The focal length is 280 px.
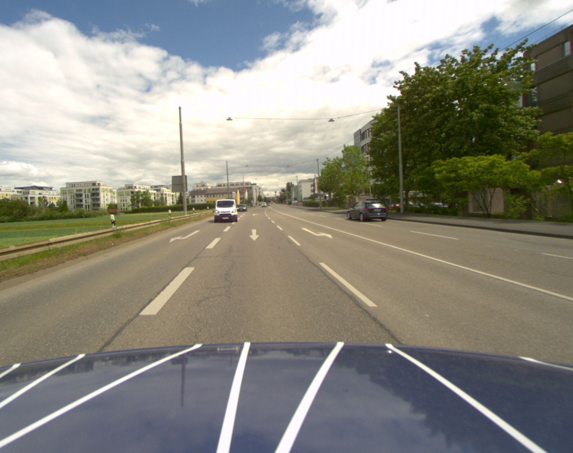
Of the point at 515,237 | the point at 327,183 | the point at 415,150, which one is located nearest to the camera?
the point at 515,237

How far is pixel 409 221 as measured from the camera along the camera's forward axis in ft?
67.8

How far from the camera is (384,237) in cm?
1287

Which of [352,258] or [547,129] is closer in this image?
[352,258]

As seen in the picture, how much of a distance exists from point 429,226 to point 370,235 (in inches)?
242

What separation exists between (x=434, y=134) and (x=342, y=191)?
26.4 meters

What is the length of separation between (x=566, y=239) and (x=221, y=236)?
1341 cm

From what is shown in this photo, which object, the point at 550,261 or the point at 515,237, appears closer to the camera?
the point at 550,261

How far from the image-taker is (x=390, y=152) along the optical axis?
3084 cm

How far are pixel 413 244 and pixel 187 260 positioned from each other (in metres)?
8.09

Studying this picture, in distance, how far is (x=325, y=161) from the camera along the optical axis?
46399 millimetres

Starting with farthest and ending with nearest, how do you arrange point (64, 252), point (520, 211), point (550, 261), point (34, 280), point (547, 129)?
point (547, 129)
point (520, 211)
point (550, 261)
point (64, 252)
point (34, 280)

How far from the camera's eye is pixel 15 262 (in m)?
5.82

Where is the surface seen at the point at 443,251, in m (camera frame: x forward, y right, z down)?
(9.62, 4.83, 0.75)

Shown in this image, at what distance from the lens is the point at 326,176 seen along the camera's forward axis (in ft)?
162

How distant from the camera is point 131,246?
1028cm

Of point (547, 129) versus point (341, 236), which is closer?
point (341, 236)

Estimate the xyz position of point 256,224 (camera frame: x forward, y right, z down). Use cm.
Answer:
(2075, -242, -15)

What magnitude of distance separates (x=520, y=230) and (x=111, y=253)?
1673cm

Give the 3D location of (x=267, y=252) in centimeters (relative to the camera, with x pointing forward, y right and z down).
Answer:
(947, -73, 85)

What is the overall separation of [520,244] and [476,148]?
22669 millimetres

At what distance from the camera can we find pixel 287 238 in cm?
1297

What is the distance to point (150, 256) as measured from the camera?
8.73 meters
